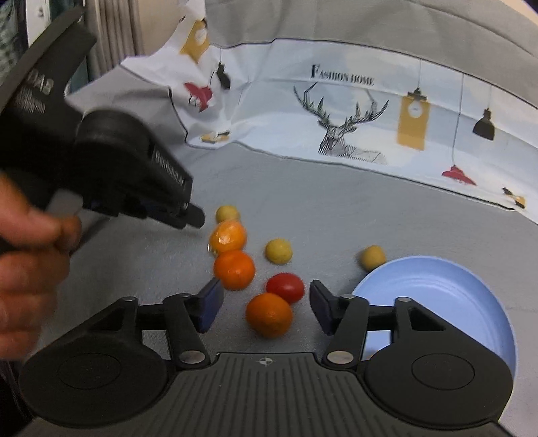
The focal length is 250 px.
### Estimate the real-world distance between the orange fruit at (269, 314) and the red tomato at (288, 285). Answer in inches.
Best guess: 1.4 in.

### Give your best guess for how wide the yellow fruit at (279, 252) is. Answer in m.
Close to 0.027 m.

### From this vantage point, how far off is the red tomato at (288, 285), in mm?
Estimated at 208 mm.

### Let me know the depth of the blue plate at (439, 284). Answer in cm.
About 20.8 cm.

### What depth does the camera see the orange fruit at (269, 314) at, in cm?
Depth: 18.3 cm.

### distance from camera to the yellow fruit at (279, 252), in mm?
242 mm.

